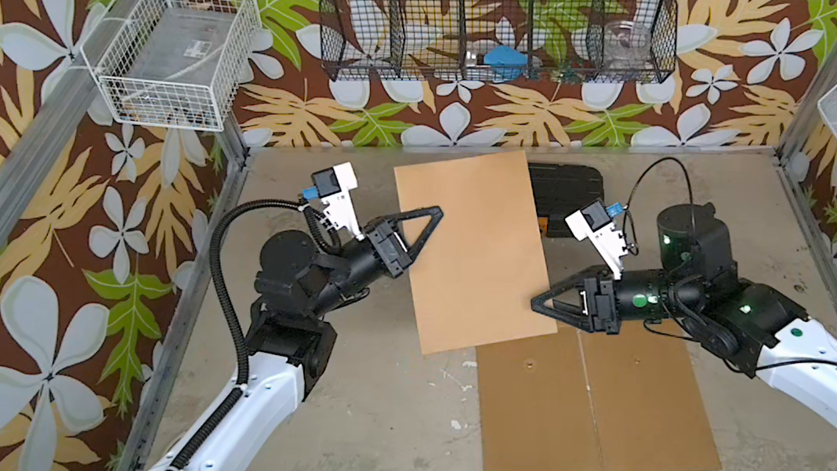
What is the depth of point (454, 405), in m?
0.901
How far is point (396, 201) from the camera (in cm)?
70.7
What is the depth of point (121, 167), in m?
0.877
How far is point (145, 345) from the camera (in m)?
0.942
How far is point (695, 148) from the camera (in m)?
1.267
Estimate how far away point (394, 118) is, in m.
1.212
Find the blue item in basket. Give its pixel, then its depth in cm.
(510, 63), 95.4 cm
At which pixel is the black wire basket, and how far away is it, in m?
(396, 16), 0.986 m
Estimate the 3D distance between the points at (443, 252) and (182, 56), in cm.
51.3
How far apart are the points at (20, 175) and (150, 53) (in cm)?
30.8
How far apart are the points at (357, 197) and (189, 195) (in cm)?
58.1
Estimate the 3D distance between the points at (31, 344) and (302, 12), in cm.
64.2
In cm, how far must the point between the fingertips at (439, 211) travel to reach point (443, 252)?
5.2
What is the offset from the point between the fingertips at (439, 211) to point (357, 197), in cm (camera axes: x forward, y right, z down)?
-4.4, -9.3, -1.6
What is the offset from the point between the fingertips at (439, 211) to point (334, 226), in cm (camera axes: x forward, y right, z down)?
-4.5, -12.0, 1.8
